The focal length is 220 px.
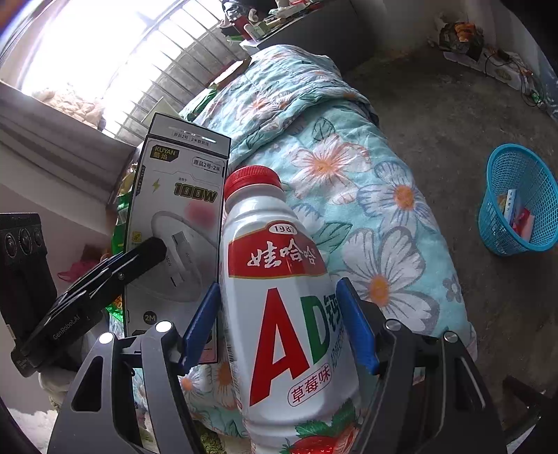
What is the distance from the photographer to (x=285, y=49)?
308 millimetres

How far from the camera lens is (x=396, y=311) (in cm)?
10.1

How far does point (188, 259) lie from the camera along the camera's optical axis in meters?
0.157

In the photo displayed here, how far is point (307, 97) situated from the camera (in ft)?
0.617

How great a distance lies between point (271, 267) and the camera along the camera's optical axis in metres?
0.092

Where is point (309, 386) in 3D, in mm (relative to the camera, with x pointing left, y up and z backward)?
(-13, -62, -69)

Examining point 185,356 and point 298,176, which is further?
point 298,176

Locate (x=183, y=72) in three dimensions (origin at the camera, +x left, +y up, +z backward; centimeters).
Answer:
(94.1, 159.6, -159.4)

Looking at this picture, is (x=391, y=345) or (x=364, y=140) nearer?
(x=391, y=345)

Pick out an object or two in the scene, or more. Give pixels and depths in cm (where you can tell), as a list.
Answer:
- cable box (178, 227)
- blue basket (519, 203)
- white drink bottle (279, 297): 8.5 cm

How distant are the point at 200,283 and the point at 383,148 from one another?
0.181 meters

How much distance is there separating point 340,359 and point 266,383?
35 millimetres

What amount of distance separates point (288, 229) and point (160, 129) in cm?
13.4

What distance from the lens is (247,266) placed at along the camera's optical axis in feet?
0.309

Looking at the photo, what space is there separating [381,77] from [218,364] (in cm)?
117.7

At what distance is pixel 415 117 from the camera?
1.987ft

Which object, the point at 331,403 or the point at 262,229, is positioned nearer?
the point at 331,403

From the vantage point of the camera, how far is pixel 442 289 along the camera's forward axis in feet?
0.307
